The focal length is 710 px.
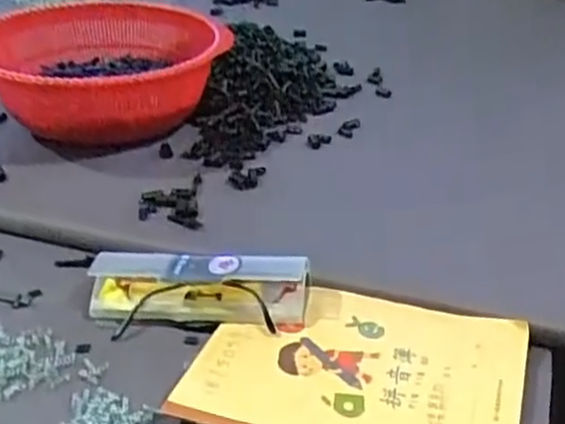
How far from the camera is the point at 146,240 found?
0.60m

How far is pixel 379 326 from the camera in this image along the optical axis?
1.625 feet

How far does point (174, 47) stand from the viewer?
83.1 cm

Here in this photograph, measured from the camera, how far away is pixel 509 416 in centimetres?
42.5

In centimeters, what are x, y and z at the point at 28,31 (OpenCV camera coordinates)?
(-26.0, -18.6, 77.8)

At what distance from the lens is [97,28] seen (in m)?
0.83

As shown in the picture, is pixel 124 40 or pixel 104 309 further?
pixel 124 40

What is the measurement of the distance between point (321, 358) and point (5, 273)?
10.30 inches

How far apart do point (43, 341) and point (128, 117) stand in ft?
0.78

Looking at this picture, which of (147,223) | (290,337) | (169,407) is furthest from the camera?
(147,223)

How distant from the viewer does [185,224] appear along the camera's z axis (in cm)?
60.5

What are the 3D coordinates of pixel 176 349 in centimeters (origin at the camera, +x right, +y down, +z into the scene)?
(-7.3, 9.6, 50.5)

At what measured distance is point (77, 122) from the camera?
669mm

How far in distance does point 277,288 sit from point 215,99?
0.30m

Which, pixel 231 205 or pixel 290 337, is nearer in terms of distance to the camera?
pixel 290 337

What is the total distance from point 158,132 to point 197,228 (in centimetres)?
15.8

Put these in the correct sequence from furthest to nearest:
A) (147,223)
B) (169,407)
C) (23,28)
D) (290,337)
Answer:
(23,28) → (147,223) → (290,337) → (169,407)

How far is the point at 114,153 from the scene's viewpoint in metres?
0.71

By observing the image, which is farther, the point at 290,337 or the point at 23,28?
the point at 23,28

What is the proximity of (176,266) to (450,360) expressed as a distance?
20.2 cm

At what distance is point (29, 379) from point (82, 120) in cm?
26.7

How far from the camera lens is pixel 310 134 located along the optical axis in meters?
0.74

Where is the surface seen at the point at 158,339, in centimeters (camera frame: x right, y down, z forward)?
(-8.6, 9.0, 51.2)
